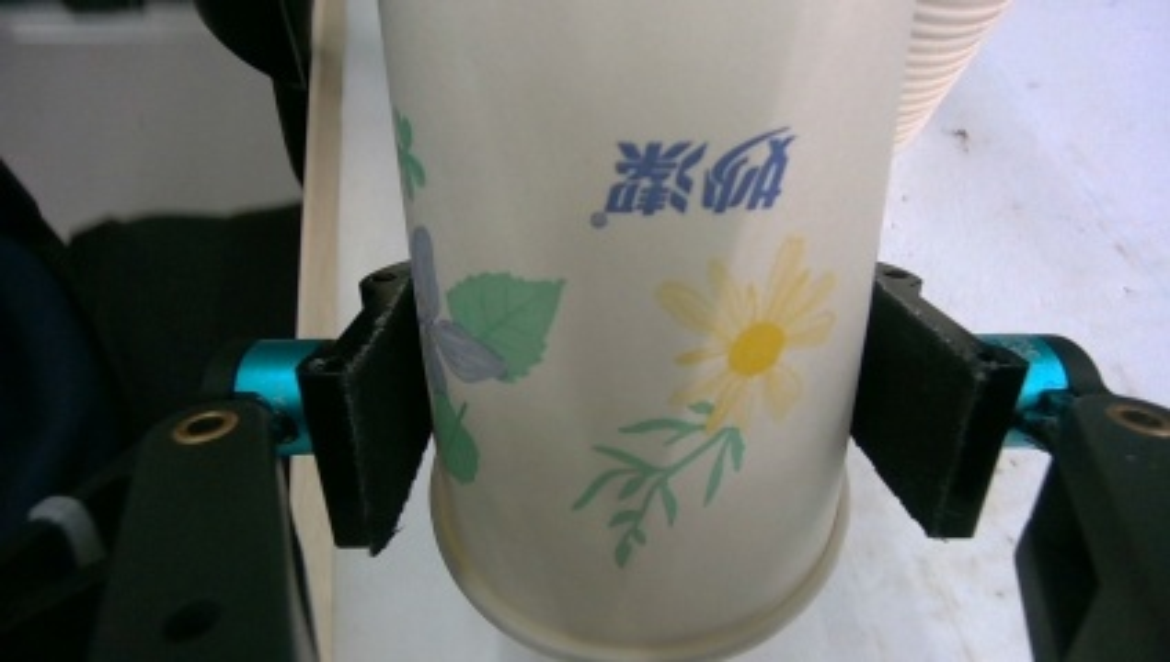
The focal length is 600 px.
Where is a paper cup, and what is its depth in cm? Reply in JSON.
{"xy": [644, 142], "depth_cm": 6.1}
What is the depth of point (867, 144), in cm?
7.0
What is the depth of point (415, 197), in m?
0.075
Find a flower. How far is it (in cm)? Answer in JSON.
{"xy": [754, 326], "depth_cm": 7.2}
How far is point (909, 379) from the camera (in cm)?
9.2
